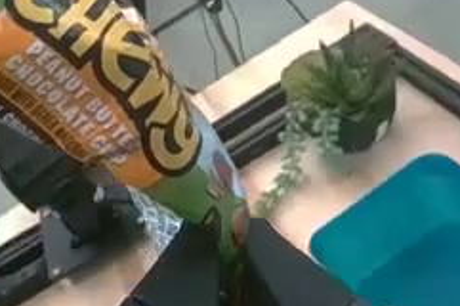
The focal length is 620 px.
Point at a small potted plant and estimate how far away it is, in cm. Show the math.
Location: (338, 83)
Edges: (286, 67), (343, 154)
Apparent size = sqrt((343 - 286)^2 + (154 - 67)^2) = 104 px
Actual size: about 9.8 cm
Depth = focal length * actual size / apparent size = 620 * 9.8 / 104 = 58.4 cm
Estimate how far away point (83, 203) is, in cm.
65.5
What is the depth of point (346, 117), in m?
0.559
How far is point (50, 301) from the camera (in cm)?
66.3
